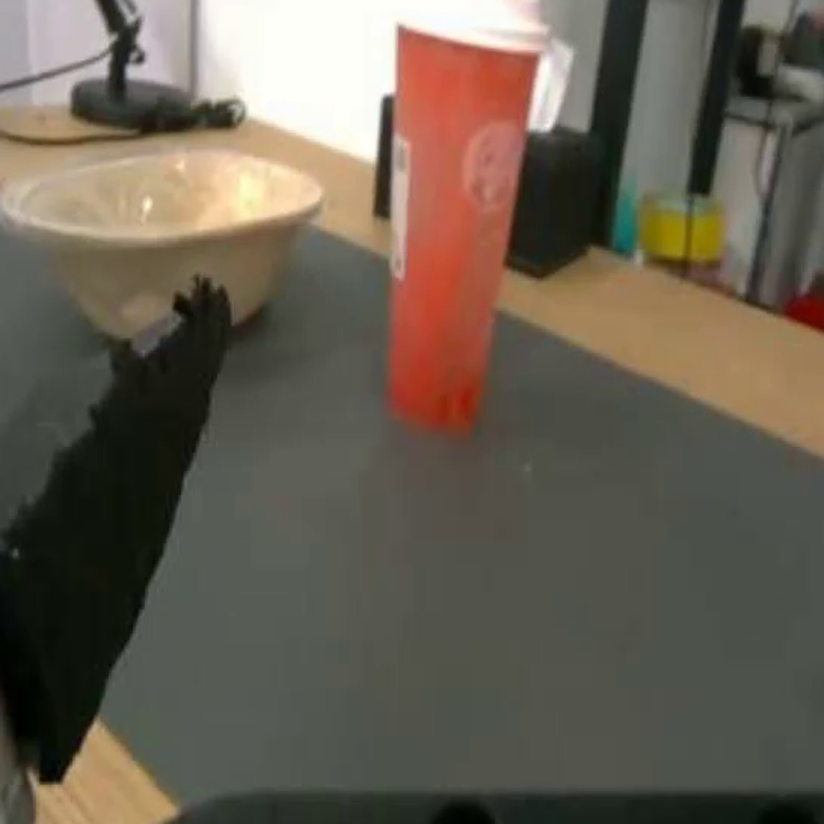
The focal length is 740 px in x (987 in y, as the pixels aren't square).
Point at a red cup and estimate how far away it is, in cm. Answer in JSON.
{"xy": [464, 74], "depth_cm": 36.3}
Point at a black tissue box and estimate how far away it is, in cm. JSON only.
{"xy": [554, 221], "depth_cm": 69.6}
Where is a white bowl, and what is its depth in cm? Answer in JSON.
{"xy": [91, 206], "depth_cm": 48.4}
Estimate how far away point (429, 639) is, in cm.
31.1
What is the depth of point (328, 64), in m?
0.973
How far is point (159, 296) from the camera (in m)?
0.439
